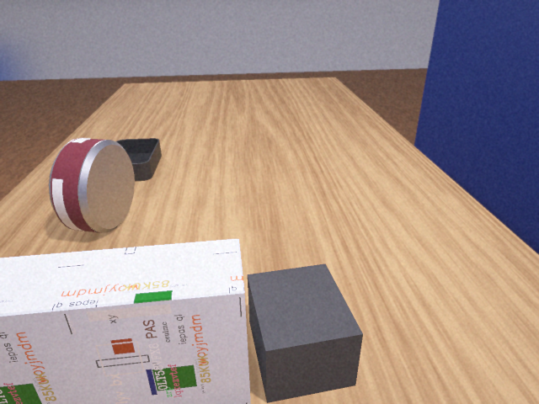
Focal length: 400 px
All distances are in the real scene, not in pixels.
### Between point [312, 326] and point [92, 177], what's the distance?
~22.4 centimeters.

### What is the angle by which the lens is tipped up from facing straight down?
~61 degrees.

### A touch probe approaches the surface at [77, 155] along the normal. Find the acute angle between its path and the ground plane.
~64 degrees.

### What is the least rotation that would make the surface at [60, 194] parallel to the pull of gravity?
~16 degrees.

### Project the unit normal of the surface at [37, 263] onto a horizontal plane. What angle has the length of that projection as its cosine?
~90 degrees.

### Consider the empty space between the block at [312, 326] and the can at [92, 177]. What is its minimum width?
~16.1 centimeters.

